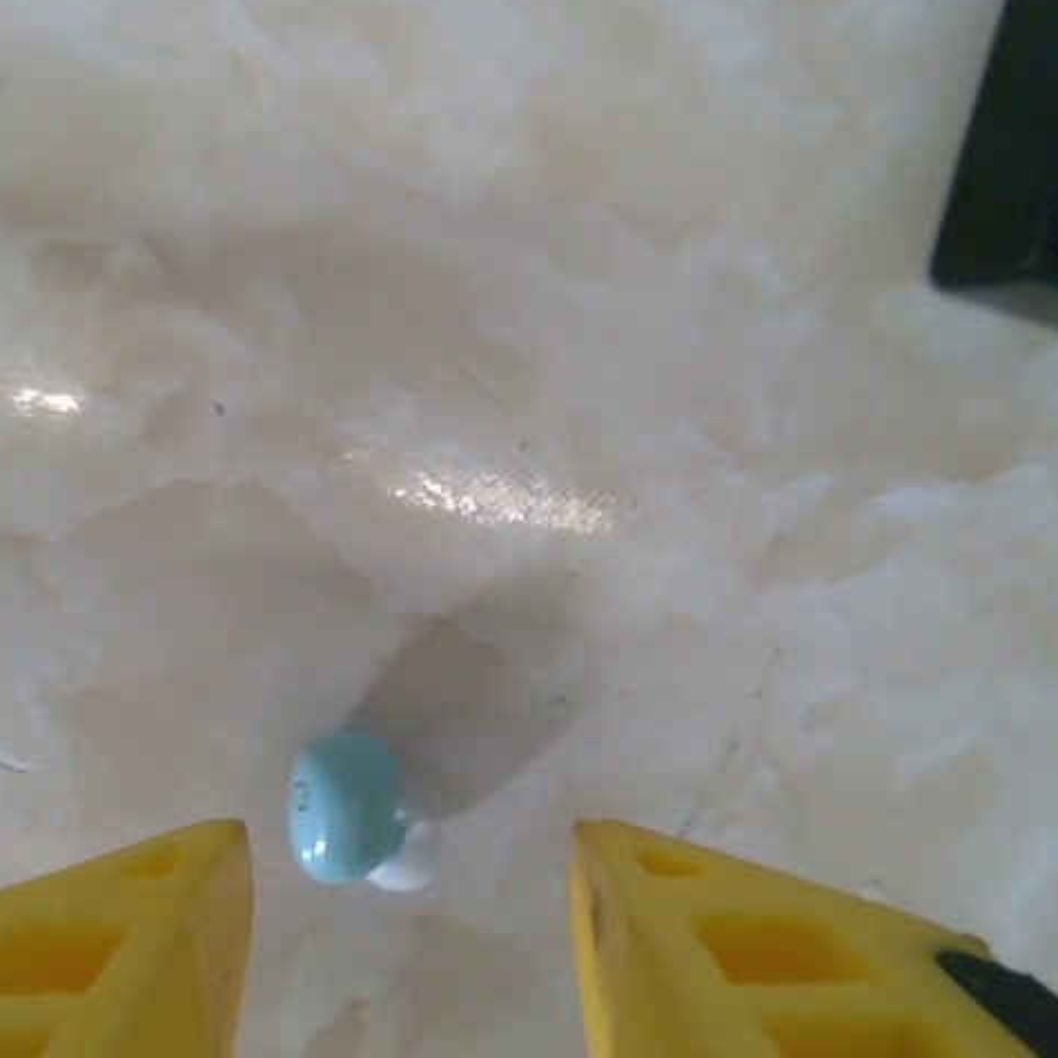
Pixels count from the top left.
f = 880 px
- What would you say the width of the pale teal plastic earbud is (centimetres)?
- About 1.6 cm
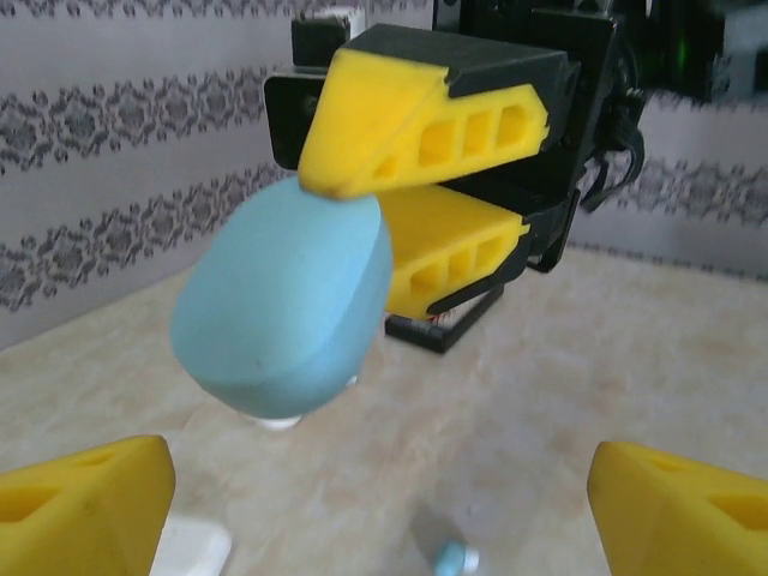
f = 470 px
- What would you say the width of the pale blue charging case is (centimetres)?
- About 4.2 cm
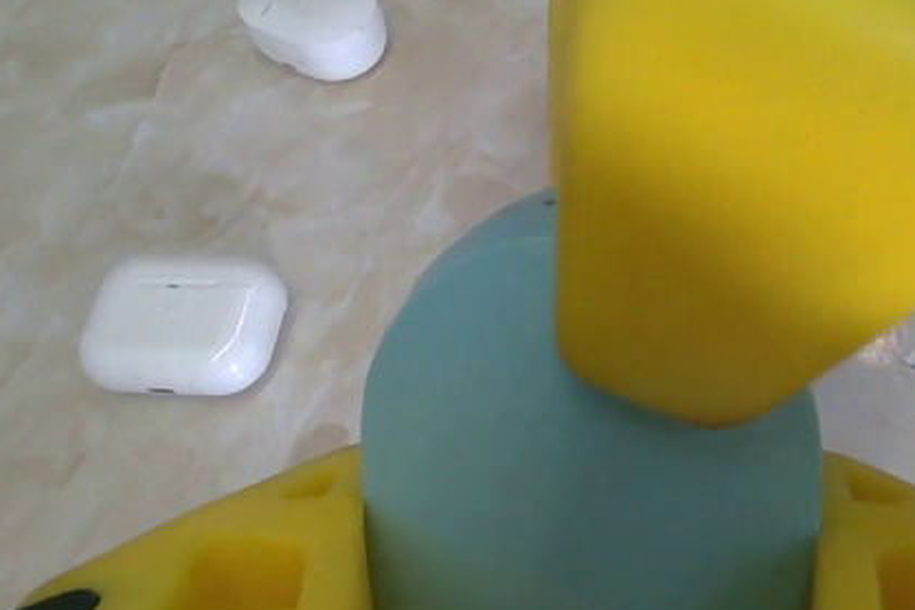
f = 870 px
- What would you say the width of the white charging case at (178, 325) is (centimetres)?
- About 5.8 cm
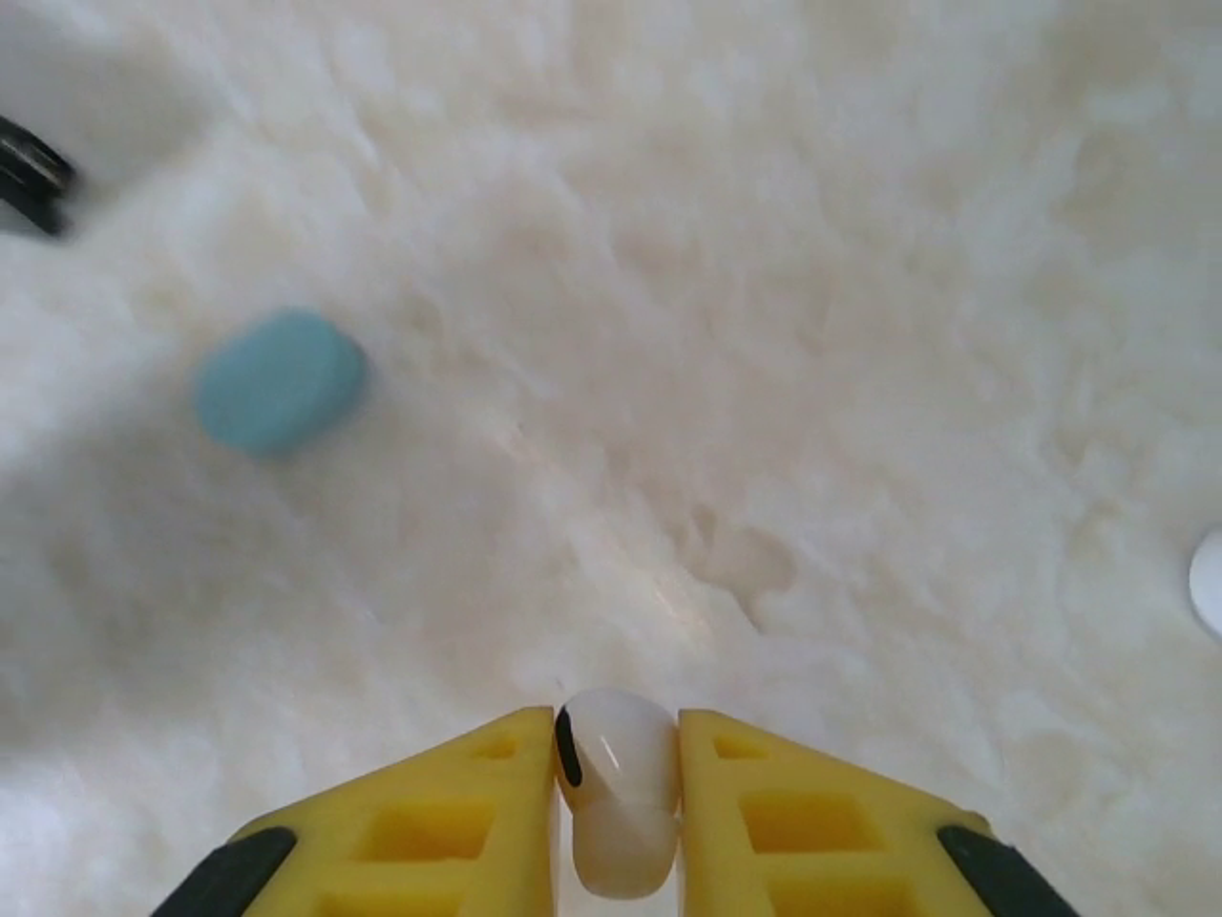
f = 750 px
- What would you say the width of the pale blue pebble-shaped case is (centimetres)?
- About 5.9 cm
